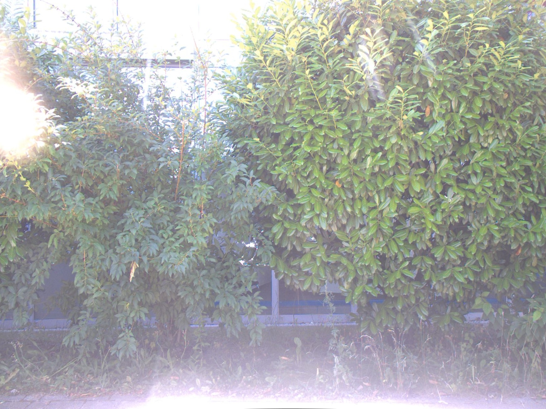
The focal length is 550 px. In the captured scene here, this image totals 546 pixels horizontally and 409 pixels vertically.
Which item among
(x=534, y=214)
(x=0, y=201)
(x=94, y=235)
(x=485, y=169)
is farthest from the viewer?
(x=534, y=214)

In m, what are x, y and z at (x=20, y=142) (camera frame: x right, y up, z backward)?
(-1.62, 0.38, -3.57)

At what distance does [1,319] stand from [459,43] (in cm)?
412

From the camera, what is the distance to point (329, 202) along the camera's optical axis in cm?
432

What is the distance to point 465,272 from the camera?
4.31 m

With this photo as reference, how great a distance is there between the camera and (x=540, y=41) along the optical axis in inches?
174

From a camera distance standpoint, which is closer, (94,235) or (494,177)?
(94,235)

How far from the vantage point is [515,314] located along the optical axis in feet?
15.7

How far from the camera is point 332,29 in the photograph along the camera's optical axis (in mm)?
4179

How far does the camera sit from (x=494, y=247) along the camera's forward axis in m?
4.53

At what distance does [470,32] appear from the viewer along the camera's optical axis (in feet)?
14.0

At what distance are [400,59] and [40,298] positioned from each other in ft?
10.6

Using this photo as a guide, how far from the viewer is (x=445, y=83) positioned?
13.2 feet

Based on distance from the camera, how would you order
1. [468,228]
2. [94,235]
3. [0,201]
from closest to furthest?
[0,201]
[94,235]
[468,228]

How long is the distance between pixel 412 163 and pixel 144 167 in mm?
2091

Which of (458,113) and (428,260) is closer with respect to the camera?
(458,113)

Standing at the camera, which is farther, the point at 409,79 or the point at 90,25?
the point at 90,25

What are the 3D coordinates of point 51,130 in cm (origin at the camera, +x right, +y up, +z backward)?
(-147, 47, -370)

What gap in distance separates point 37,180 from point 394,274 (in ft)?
8.93

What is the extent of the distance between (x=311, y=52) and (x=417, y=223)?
1.57 m

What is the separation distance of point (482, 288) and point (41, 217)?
3.65m

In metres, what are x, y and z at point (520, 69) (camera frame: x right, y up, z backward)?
(1.84, 0.96, -4.04)

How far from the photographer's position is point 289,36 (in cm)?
415
